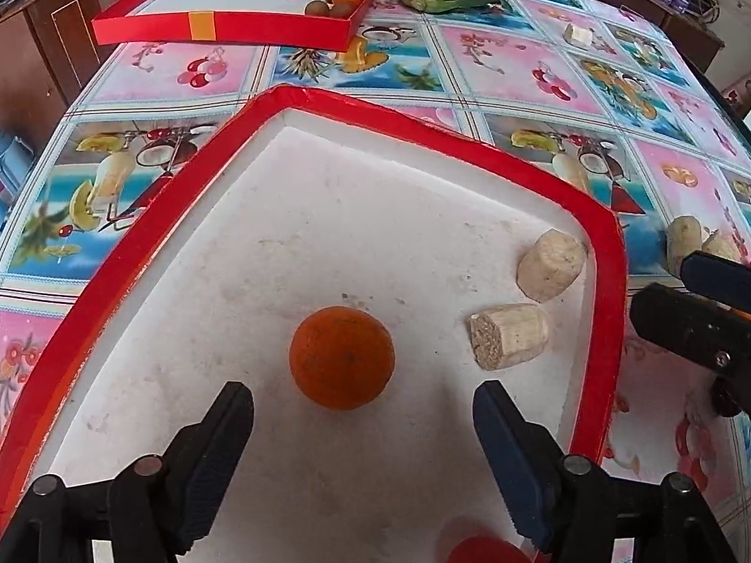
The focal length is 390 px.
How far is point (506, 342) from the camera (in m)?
0.135
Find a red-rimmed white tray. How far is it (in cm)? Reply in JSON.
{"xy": [316, 200], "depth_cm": 19.0}
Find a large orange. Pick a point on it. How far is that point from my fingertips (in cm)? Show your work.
Where the fingertips would meet: pixel (361, 386), depth ≈ 13.1 cm
Large orange: pixel (341, 350), depth ≈ 12.2 cm
Forward = object depth - fingertip depth = 12.2 - 13.1 = -0.9 cm
Right of the fingertips ≈ -0.6 cm
Down from the fingertips ≈ -1.4 cm
Total distance = sqrt(forward^2 + right^2 + down^2) = sqrt((-0.9)^2 + (-0.6)^2 + (-1.4)^2) = 1.8 cm
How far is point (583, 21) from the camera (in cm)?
38.3
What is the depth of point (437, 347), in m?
0.157
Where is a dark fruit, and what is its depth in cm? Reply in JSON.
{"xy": [344, 9], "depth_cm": 26.9}
